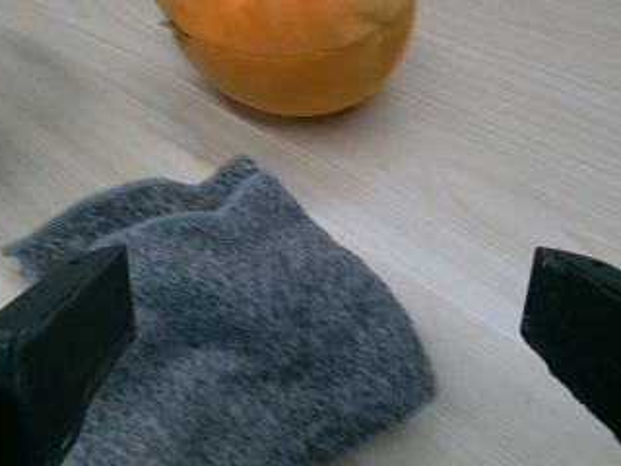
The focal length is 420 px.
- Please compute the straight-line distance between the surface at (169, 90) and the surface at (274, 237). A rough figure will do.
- Approx. 0.15 m.
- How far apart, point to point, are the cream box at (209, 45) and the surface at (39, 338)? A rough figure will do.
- Not found.
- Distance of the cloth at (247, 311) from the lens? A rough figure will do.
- Approx. 0.16 m.
